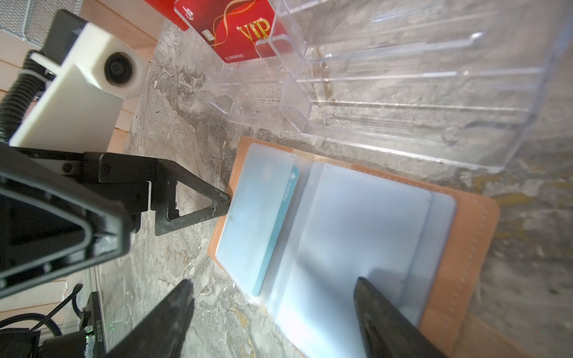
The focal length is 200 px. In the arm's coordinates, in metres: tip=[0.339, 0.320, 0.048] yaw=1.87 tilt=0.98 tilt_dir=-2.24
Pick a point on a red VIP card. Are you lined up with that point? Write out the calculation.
Red VIP card: at (231, 24)
Going straight down, the gripper lands at: (305, 282)
Offset right in the picture ≈ -0.023 m
Offset up in the picture ≈ 0.155 m
Picture right, in the arm's axes = (cos(yaw), sin(yaw)) = (cos(1.87), sin(1.87)) = (-0.295, 0.956)
Picture up, in the arm's axes = (-sin(yaw), cos(yaw)) = (-0.956, -0.295)
Move = offset right × picture right + offset up × picture up = -0.023 × (-0.295, 0.956) + 0.155 × (-0.956, -0.295) = (-0.141, -0.068) m
Target = tip + move = (0.339, 0.320) + (-0.141, -0.068) = (0.198, 0.252) m
Length of the move = √((-0.141)² + (-0.068)²) = 0.157 m
Lined up (within 0.02 m)? 0.157 ≥ 0.02, so no
